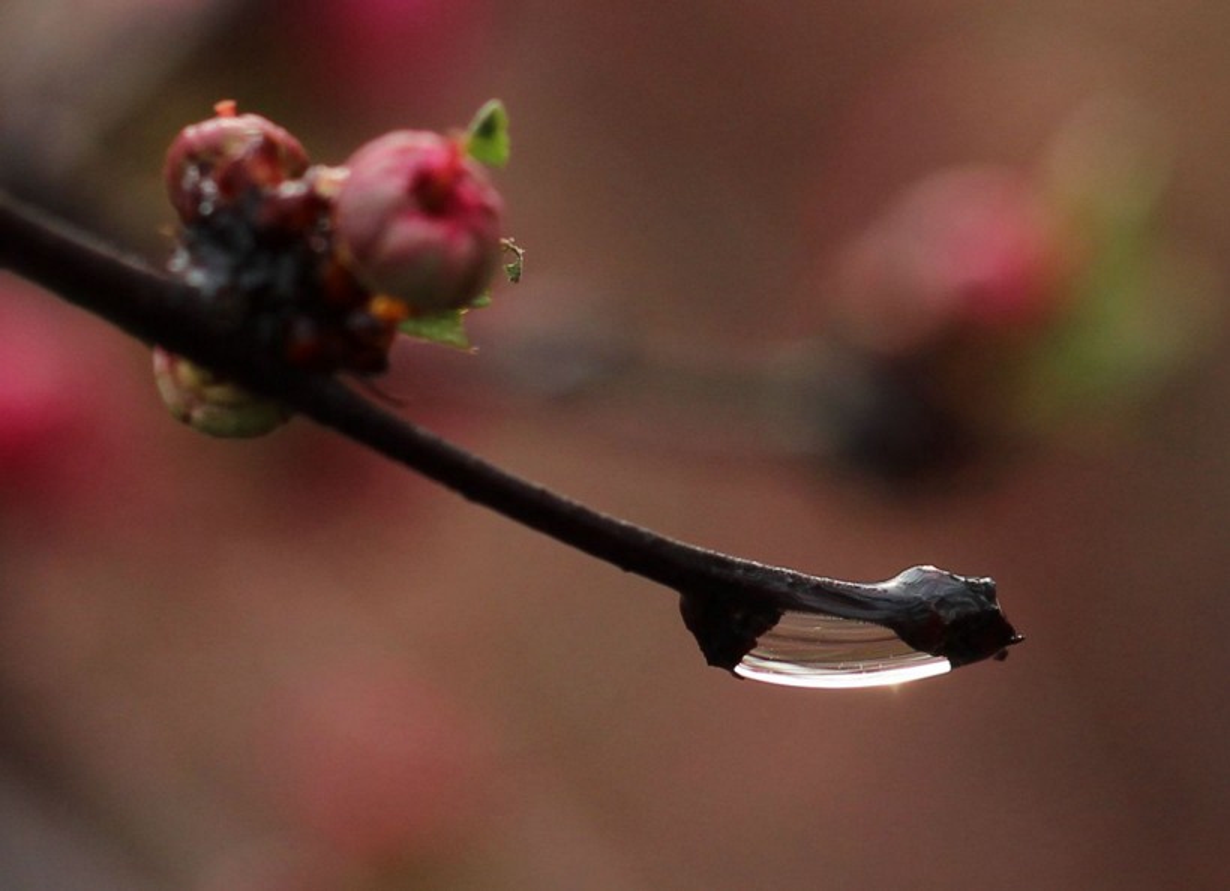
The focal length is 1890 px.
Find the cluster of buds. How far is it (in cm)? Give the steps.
Position in the image: (326, 246)
Endpoints: (158, 357), (491, 186)
Apparent size = sqrt((491 - 158)^2 + (357 - 186)^2) = 374 px
True size: about 1.3 cm
Depth = focal length * true size / apparent size = 1890 * 1.3 / 374 = 6.6 cm
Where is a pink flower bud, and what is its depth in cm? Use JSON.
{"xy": [419, 221], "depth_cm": 6.4}
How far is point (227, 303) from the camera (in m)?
0.065
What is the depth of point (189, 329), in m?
0.063
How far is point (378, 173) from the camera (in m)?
0.065
